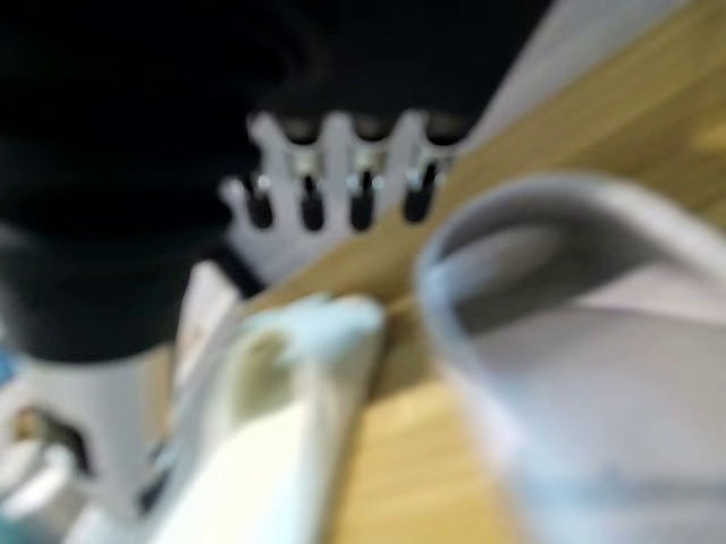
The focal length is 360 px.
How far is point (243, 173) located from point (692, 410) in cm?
18.3

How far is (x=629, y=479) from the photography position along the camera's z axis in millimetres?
127

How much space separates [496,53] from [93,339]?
130mm

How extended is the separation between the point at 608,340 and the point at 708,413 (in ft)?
0.15

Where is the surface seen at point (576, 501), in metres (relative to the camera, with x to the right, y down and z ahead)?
(0.080, 0.073, 0.124)

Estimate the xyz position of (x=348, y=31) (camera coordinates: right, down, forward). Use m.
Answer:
(0.000, -0.048, 0.066)

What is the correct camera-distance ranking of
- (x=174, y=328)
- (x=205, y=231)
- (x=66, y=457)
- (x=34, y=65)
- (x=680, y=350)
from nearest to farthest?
(x=34, y=65) < (x=205, y=231) < (x=174, y=328) < (x=680, y=350) < (x=66, y=457)

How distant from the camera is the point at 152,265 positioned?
3.00 inches

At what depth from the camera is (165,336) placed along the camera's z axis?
96 mm

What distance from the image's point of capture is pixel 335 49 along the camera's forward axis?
0.227 ft

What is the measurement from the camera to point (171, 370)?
7.14 inches

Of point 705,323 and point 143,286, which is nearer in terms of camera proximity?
point 143,286

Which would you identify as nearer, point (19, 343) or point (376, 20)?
point (376, 20)

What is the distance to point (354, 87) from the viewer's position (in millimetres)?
79

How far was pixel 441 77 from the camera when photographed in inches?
3.10

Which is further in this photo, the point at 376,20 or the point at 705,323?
the point at 705,323

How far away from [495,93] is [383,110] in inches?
1.04

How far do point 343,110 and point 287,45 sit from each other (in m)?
0.02

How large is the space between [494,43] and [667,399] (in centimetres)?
15.5

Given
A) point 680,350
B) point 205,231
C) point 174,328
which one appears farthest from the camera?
point 680,350

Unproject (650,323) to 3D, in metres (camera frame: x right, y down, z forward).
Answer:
(0.146, 0.016, 0.173)

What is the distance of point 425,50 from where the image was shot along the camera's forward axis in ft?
0.24

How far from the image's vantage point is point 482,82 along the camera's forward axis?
0.08m
